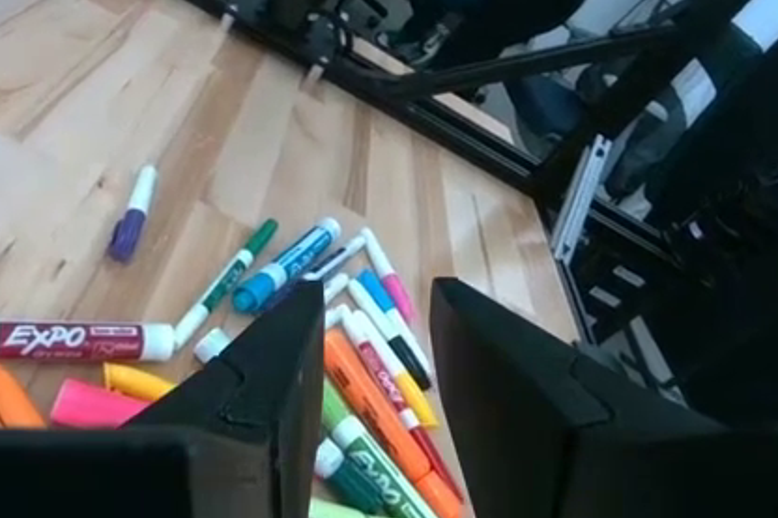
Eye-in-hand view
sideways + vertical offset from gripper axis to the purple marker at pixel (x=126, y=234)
Left by 5in, then down by 3in.
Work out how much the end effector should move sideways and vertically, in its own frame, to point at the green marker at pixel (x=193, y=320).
Left by 3in, then down by 5in.
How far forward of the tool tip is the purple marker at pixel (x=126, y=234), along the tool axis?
9in.
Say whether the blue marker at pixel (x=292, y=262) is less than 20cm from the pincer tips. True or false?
False.
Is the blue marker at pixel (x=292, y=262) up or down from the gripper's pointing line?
Down.
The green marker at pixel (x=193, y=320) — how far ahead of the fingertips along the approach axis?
7in.
